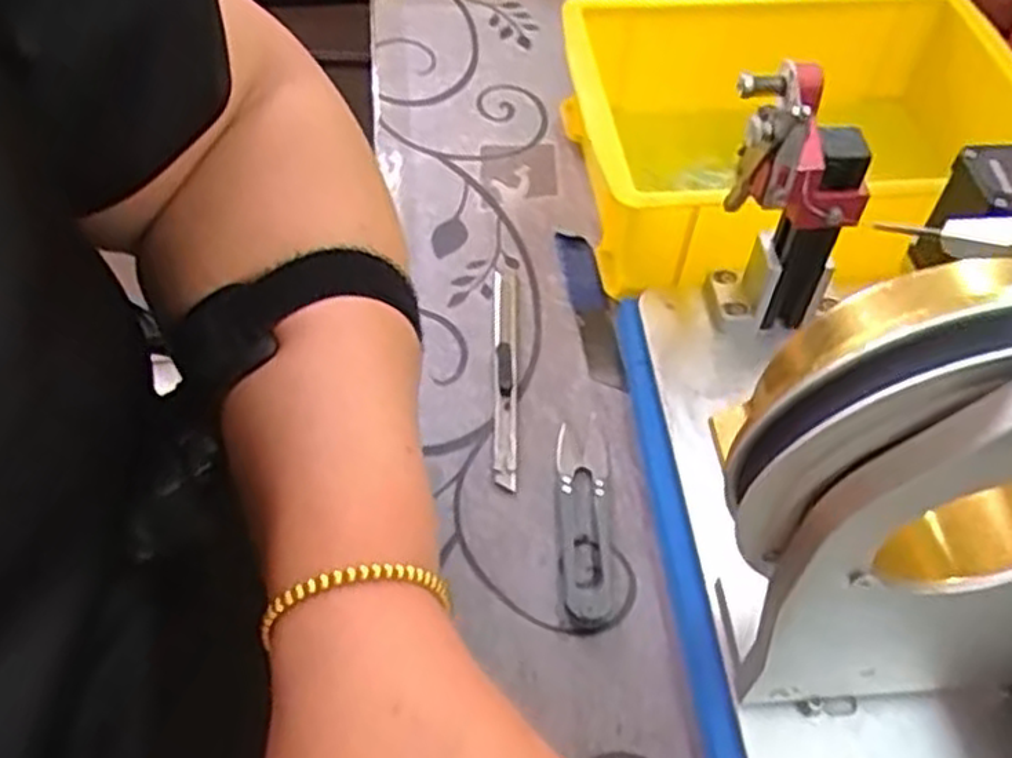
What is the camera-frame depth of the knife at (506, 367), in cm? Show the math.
Edges: (505, 270), (505, 490)
Actual span across the line of sight ≈ 10.9 cm
Span in pixels = 490 − 270 = 220 px
Focal length ≈ 910 px
Depth = focal length × actual span ÷ span in pixels = 910 × 10.9 ÷ 220 = 45.1 cm
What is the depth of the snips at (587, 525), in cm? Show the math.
Edges: (574, 430), (588, 632)
Actual span across the line of sight ≈ 8.8 cm
Span in pixels = √((588 − 574)² + (632 − 430)²) = 202 px
Depth = focal length × actual span ÷ span in pixels = 910 × 8.8 ÷ 202 = 39.6 cm
